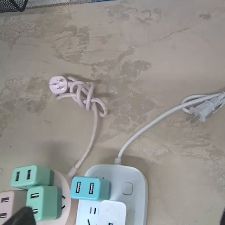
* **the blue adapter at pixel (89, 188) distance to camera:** 24.2 cm
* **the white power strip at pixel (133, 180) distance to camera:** 27.3 cm
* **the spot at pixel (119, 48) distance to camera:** 41.7 cm
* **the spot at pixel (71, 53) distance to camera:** 45.5 cm
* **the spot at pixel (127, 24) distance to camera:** 43.8 cm
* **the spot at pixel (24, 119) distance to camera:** 42.2 cm
